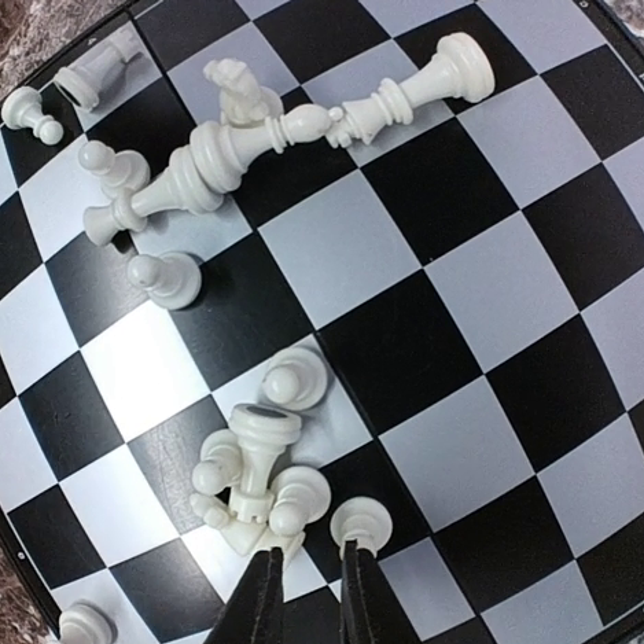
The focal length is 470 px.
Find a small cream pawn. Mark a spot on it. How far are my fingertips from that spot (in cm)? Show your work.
Where the fingertips would meet: at (313, 569), depth ≈ 9.4 cm
Small cream pawn: at (294, 383), depth ≈ 11.1 cm
Ahead = object depth − fingertip depth = 11.1 − 9.4 = 1.7 cm
Right of the fingertips ≈ -0.4 cm
Down from the fingertips ≈ -3.9 cm
Total distance = √(ahead² + right² + down²) = √(1.7² + (-0.4)² + (-3.9)²) = 4.3 cm
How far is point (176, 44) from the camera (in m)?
0.13
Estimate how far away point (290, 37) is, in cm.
12.4
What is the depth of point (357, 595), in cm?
7.3
